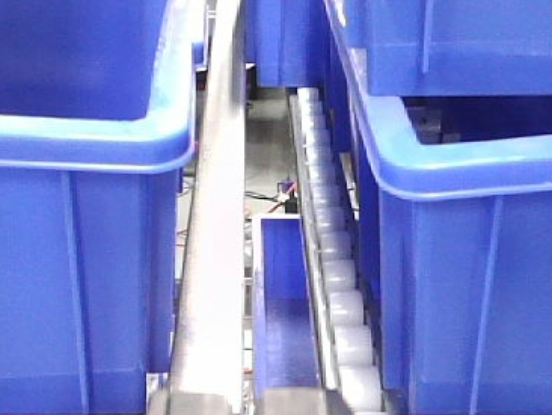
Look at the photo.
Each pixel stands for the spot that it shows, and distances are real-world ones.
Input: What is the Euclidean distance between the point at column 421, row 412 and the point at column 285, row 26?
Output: Close to 48.8cm.
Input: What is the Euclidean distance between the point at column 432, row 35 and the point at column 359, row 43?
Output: Close to 3.7cm.
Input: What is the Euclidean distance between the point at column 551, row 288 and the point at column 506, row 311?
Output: Close to 2.1cm.
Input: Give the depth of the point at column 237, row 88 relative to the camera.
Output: About 73.3cm from the camera.
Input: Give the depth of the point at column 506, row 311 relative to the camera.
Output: Approximately 34.1cm.
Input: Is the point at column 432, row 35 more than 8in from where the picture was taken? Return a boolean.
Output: True
